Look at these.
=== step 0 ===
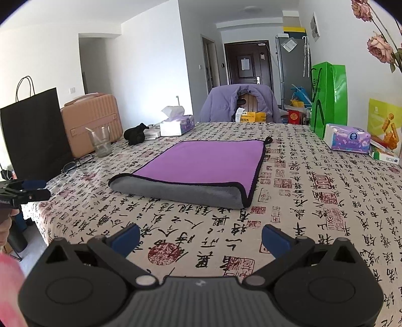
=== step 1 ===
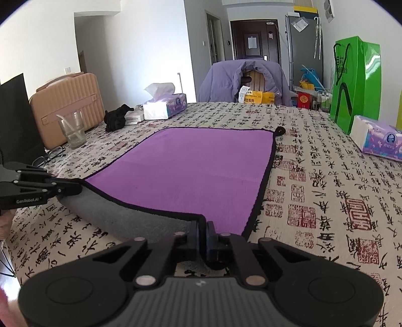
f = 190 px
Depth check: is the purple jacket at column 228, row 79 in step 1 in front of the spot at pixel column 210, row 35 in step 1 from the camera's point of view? Yes
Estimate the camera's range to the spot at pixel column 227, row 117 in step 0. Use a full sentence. The camera depth at the spot at pixel column 227, row 117 in step 0 is 1208 mm.
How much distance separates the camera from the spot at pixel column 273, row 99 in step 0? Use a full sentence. The spot at pixel column 273, row 99 in step 0 is at a depth of 1090 mm.
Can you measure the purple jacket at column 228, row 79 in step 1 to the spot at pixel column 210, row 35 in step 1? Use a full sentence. The spot at pixel column 210, row 35 in step 1 lies at a distance from the purple jacket at column 228, row 79 in step 1 of about 3023 mm.
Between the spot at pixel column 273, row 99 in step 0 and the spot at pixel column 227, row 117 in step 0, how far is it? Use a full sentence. The Euclidean distance from the spot at pixel column 227, row 117 in step 0 to the spot at pixel column 273, row 99 in step 0 measures 340 mm.
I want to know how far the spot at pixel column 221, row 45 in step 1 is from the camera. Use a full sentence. The image puts the spot at pixel column 221, row 45 in step 1 at a depth of 3360 mm.
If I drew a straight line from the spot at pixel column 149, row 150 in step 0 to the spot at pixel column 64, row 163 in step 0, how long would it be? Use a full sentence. The distance of the spot at pixel column 149, row 150 in step 0 from the spot at pixel column 64, row 163 in step 0 is about 355 mm.
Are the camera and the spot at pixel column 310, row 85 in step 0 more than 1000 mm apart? Yes
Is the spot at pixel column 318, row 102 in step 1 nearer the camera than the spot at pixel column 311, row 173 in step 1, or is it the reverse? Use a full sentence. Of the spot at pixel column 318, row 102 in step 1 and the spot at pixel column 311, row 173 in step 1, the one in front from the camera's view is the spot at pixel column 311, row 173 in step 1.
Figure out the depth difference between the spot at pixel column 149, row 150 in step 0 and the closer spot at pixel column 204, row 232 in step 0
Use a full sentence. The camera's distance to the spot at pixel column 149, row 150 in step 0 is greater than its distance to the spot at pixel column 204, row 232 in step 0 by 366 mm.
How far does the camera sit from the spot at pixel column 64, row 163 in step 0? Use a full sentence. By my estimate, the spot at pixel column 64, row 163 in step 0 is 569 mm from the camera.
